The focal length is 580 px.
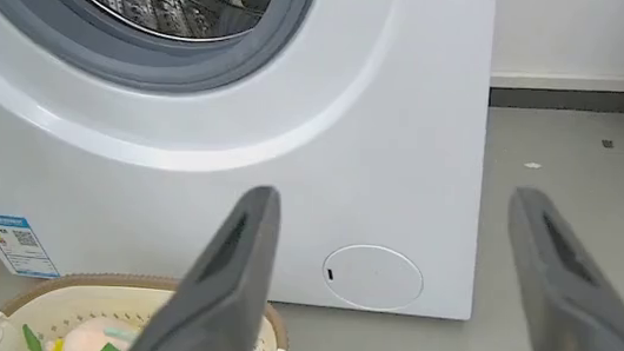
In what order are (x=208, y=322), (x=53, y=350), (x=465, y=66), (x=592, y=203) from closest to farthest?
(x=208, y=322), (x=465, y=66), (x=53, y=350), (x=592, y=203)

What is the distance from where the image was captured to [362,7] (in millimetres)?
469

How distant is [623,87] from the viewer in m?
0.936

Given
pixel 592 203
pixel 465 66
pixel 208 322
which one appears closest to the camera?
pixel 208 322

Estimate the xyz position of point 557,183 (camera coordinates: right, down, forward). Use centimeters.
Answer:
(38.1, 1.2, 86.3)

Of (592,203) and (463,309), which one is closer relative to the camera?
(463,309)

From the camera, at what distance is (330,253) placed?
639 millimetres

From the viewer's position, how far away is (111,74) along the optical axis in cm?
58.7

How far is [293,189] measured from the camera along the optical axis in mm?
588

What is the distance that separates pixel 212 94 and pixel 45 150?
0.685ft

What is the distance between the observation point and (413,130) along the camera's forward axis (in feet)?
1.668

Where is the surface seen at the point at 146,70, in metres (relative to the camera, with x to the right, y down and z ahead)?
(-0.156, -0.101, 0.573)

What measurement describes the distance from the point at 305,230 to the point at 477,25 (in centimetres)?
29.1

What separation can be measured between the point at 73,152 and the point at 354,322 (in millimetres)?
374

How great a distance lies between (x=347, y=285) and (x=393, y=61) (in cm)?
29.3

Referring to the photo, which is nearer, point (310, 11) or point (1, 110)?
point (310, 11)

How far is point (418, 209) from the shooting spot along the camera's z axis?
56.6 cm

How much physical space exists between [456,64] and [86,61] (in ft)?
1.162

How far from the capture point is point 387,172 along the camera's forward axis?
54.8 cm

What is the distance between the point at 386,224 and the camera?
59.1 centimetres

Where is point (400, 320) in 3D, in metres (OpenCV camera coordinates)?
(0.110, 0.180, 0.708)

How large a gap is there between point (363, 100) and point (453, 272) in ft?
0.752
